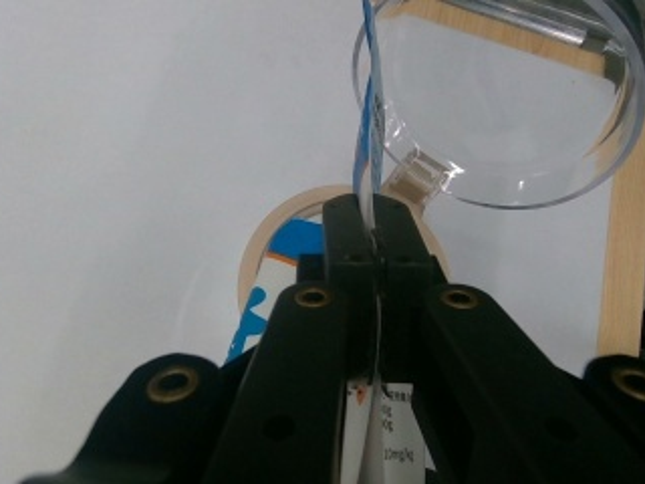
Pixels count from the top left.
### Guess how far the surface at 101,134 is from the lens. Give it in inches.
Maybe 10.2 in.

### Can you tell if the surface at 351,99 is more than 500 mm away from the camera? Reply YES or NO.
NO

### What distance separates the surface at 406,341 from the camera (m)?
I'd estimate 0.086 m.

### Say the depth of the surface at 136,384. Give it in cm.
Close to 6.1 cm.

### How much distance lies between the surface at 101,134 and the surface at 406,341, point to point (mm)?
~242 mm

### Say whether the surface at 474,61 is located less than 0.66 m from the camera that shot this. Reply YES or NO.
YES

